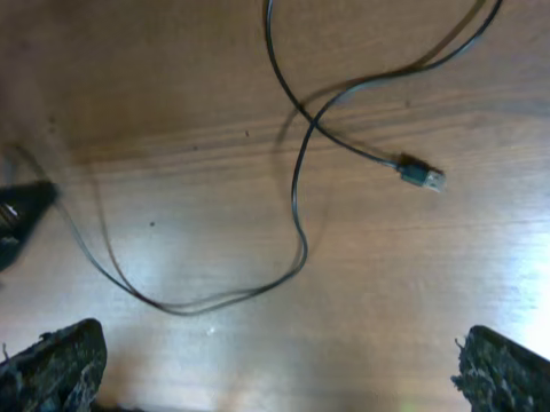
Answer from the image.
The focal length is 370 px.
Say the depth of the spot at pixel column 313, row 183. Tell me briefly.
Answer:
It's 0.300 m away.
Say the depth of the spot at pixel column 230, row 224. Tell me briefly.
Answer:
It's 0.342 m away.
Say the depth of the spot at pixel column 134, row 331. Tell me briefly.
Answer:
It's 0.444 m away.
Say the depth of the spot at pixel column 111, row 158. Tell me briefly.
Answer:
It's 0.360 m away.
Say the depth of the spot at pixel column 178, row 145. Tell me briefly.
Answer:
It's 0.330 m away.
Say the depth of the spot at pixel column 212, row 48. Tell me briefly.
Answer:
It's 0.287 m away.
